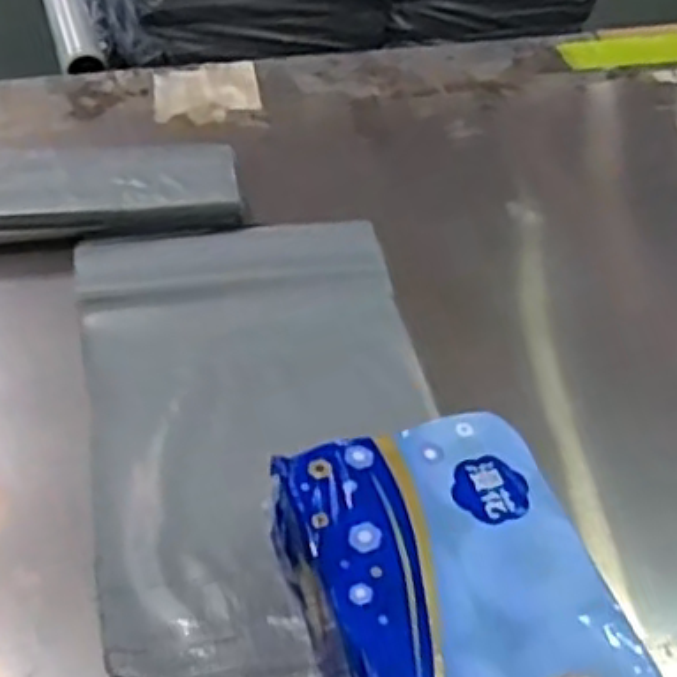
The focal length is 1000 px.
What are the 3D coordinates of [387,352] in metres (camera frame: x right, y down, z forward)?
(0.052, 0.015, 1.057)

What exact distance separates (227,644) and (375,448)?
0.197 metres

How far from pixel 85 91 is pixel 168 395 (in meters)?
0.592

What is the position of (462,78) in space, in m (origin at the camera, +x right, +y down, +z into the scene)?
(0.184, -0.385, 1.492)

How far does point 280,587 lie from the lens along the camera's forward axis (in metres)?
0.846

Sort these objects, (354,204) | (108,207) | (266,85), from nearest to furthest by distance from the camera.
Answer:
(108,207) → (354,204) → (266,85)

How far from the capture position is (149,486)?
905 mm

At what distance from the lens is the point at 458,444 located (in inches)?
32.76

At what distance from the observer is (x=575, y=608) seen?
0.745 metres

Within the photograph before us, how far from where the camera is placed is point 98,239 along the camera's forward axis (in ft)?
3.702

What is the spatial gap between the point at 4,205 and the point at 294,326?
0.352 metres

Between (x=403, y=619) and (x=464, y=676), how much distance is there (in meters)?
0.058

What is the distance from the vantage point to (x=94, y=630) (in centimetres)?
80.2

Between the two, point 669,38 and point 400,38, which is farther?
point 400,38

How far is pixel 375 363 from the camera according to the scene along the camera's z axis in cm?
104.6

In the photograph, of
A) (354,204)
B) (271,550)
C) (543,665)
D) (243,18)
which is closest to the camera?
(543,665)

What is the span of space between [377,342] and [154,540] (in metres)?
0.331

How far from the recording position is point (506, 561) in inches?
30.15

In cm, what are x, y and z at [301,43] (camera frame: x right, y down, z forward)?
(-9.4, -74.8, 256.1)

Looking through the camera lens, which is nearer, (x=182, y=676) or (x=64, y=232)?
(x=182, y=676)

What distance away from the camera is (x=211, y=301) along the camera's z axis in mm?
1096

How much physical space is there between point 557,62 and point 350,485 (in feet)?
3.170
